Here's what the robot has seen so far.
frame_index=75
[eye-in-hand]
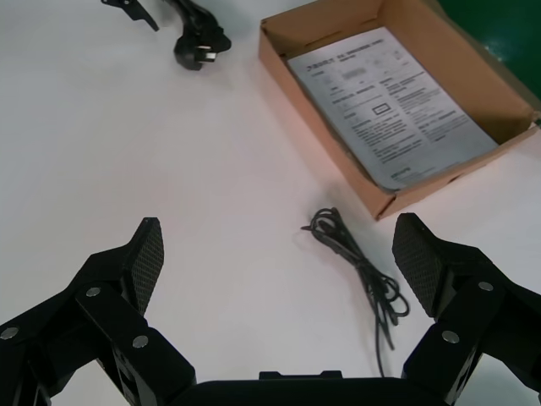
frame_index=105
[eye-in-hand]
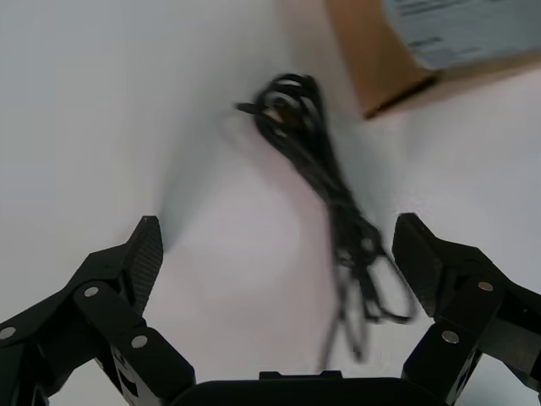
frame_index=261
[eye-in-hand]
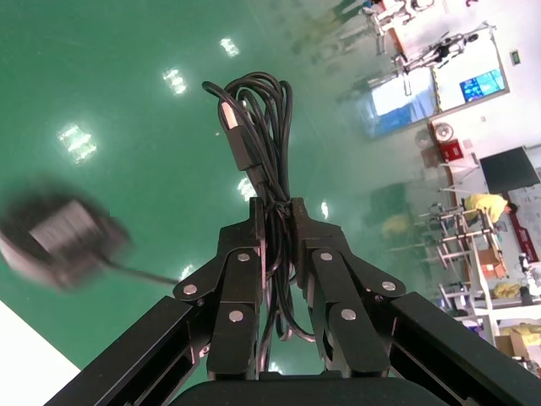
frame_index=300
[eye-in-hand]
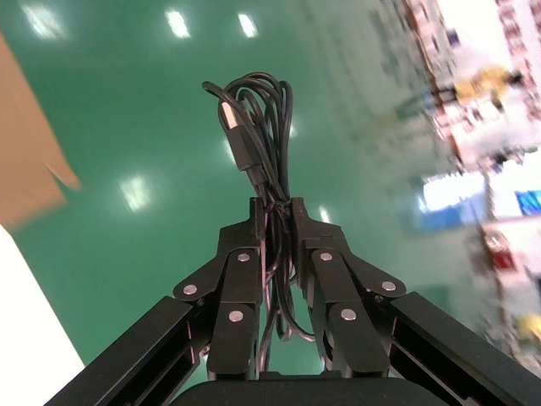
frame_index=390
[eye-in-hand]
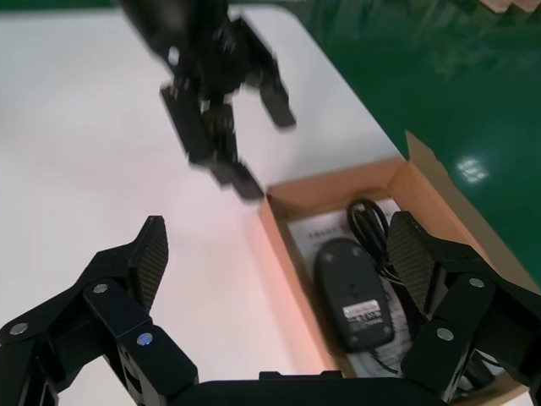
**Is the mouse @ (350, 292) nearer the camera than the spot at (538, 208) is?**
yep

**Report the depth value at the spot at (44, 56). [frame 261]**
About 53.8 centimeters.

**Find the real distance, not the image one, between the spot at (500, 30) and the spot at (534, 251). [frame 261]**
It's about 248.1 centimeters.

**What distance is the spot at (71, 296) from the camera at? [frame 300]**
40.5 centimeters from the camera.

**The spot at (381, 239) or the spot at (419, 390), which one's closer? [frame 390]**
The nearer one is the spot at (419, 390).

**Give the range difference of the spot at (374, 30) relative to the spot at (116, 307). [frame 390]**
Around 213.7 centimeters deeper.

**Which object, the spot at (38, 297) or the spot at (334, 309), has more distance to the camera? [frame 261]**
The spot at (38, 297).

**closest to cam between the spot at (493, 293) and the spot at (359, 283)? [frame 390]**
The spot at (493, 293) is nearer.

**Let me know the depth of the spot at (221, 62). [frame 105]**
Roughly 19.3 centimeters.

